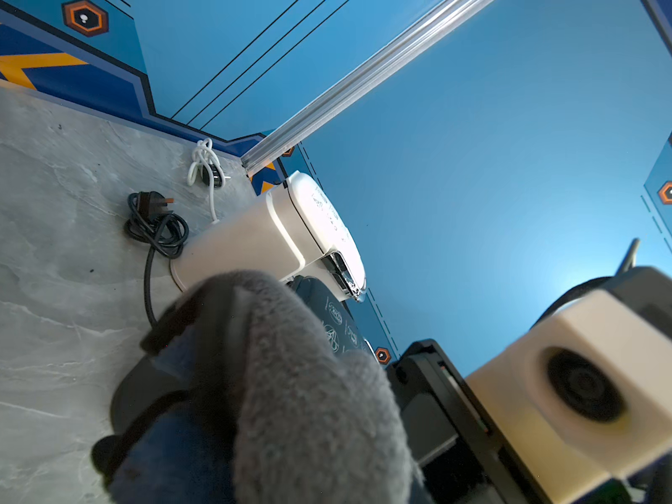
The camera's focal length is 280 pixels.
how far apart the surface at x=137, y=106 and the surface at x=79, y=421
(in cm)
45.4 centimetres or so.
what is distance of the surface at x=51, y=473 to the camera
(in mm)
Around 244 millimetres.
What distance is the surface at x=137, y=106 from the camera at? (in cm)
Roughly 48.9 centimetres from the viewpoint.
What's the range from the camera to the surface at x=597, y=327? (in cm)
Roughly 6.9 centimetres from the viewpoint.
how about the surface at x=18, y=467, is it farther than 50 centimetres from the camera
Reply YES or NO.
NO
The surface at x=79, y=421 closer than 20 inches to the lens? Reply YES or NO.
YES
